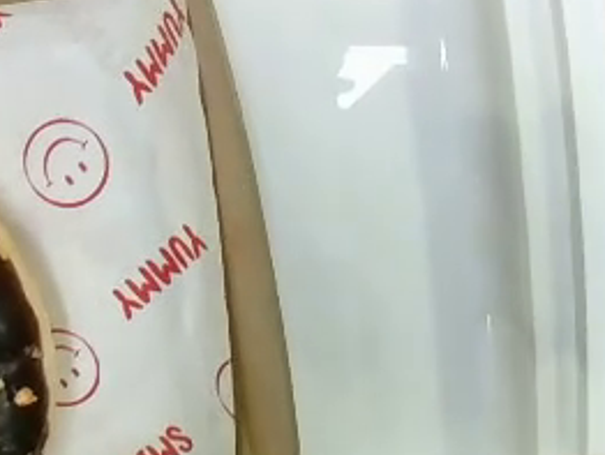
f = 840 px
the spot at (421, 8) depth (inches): 6
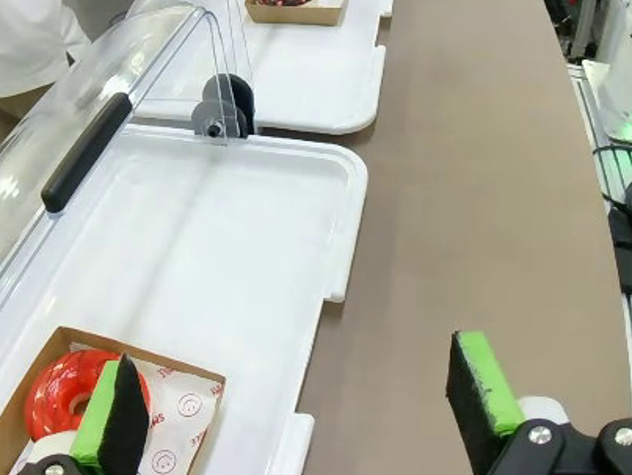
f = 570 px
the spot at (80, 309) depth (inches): 18
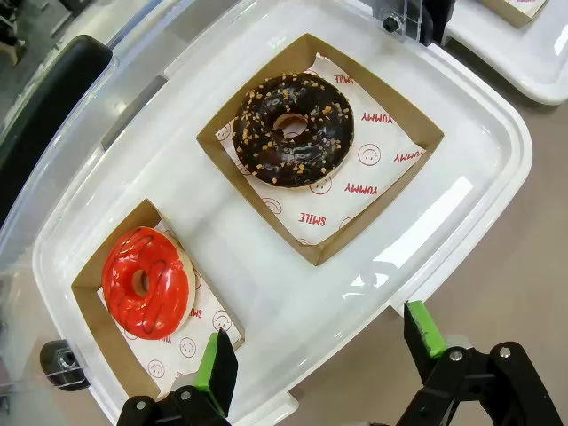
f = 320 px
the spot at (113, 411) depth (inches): 10
